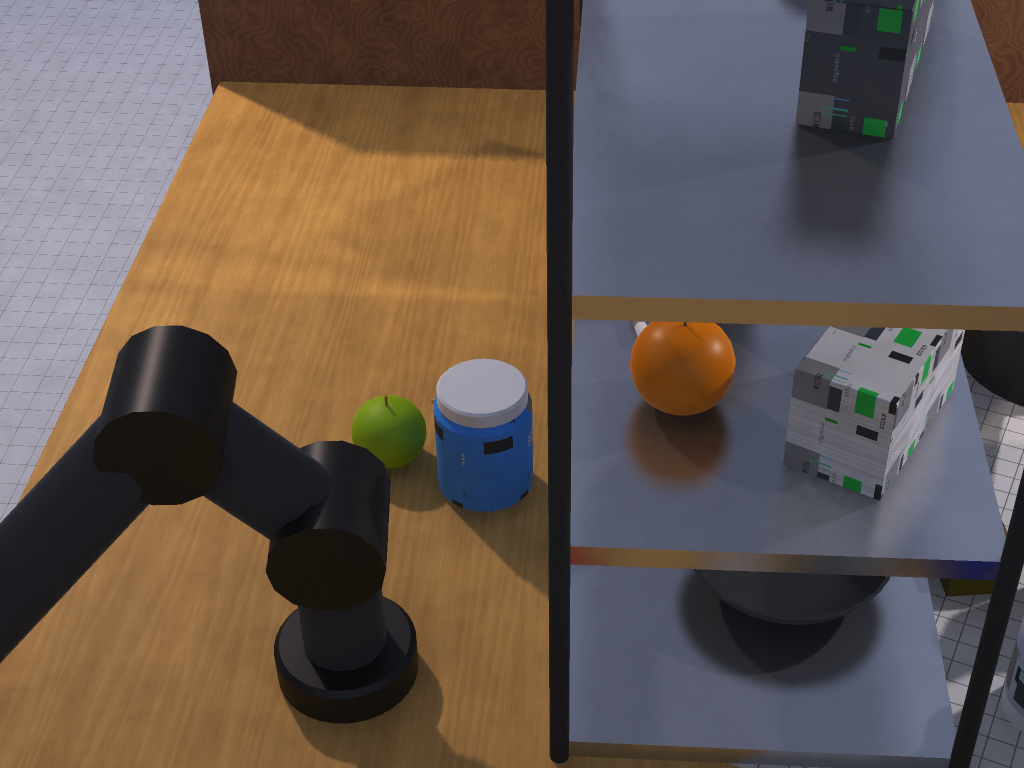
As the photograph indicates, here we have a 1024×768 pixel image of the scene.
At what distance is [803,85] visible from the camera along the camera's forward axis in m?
0.961

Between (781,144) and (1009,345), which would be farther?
(1009,345)

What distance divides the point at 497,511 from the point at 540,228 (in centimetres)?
41.7

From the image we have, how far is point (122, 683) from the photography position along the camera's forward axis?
1155 mm

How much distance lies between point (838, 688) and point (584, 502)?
26.4 cm

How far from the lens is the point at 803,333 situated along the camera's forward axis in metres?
1.127

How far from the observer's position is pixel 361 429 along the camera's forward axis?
1300 millimetres

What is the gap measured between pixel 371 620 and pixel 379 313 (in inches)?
18.35

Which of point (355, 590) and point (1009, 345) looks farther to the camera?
point (1009, 345)

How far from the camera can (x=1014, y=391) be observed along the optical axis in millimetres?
1374

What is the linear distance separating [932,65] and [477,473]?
46.8 centimetres

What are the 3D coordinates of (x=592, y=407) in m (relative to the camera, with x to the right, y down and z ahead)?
(0.055, 0.016, 1.067)

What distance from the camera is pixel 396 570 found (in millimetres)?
1238

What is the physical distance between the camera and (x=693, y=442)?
1038mm

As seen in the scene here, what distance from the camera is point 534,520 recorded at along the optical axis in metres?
1.279

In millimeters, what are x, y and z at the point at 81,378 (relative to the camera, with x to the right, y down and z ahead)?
(-393, -5, 1433)

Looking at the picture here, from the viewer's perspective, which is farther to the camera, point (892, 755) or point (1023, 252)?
point (892, 755)
